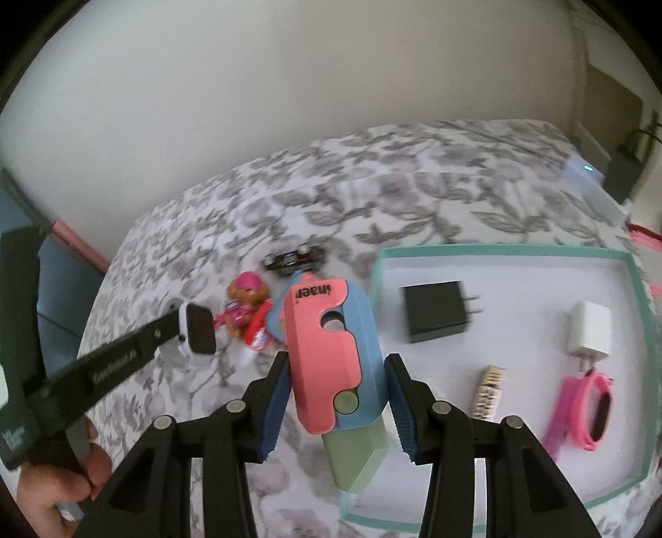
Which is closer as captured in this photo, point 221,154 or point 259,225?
point 259,225

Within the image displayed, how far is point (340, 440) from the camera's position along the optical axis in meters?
0.11

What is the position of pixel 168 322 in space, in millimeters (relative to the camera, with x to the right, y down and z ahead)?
(-116, 21, 149)

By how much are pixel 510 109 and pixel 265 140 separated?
531mm

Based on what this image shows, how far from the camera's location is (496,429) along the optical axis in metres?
0.06

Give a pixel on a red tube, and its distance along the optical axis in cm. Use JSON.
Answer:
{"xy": [259, 333], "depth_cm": 24.6}

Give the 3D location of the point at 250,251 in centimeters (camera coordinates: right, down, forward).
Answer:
(-12.0, -5.7, 34.3)

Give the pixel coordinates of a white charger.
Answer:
(590,331)

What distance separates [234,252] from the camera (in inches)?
13.99

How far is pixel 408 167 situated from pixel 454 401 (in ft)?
0.97

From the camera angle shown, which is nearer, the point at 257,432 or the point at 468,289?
the point at 257,432

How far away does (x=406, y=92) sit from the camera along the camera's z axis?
1.160 ft

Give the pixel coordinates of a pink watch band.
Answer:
(588, 410)

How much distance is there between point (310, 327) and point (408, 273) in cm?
15.7

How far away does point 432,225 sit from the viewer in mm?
259

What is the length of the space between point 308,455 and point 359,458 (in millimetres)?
110

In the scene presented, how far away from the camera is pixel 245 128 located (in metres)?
0.46

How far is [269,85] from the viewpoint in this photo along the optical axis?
0.37m

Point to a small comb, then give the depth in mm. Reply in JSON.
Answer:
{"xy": [488, 391], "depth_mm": 148}

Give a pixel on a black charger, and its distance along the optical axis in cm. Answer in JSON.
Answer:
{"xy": [435, 317], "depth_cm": 18.3}

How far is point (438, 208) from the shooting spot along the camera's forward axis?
267 millimetres

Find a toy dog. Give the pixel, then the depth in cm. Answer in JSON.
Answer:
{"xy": [244, 306], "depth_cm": 27.0}

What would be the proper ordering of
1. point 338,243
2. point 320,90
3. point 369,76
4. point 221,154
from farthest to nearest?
1. point 221,154
2. point 320,90
3. point 369,76
4. point 338,243
